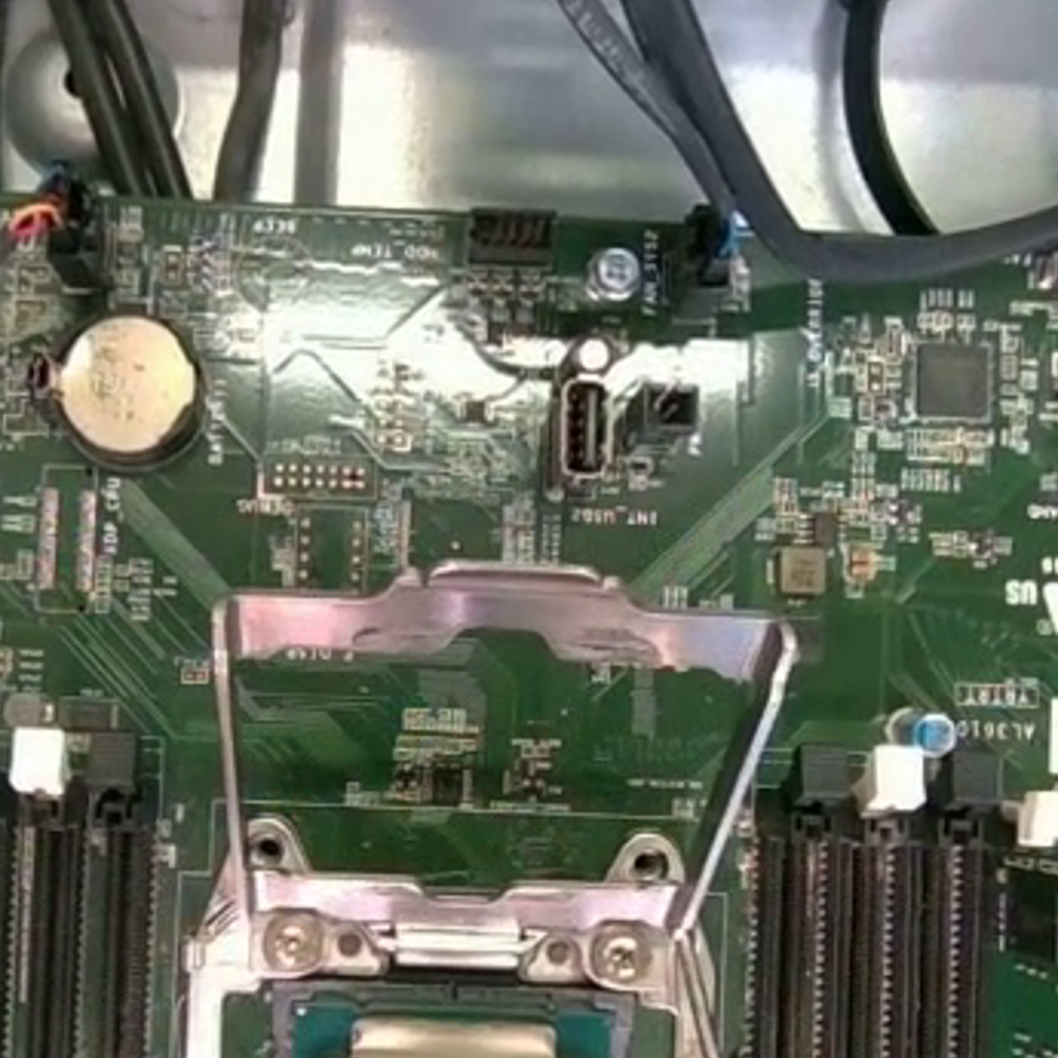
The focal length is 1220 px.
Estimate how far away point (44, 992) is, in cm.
17.3
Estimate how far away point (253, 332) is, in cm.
18.0
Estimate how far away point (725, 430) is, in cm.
18.1
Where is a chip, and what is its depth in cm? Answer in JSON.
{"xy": [952, 372], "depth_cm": 18.2}
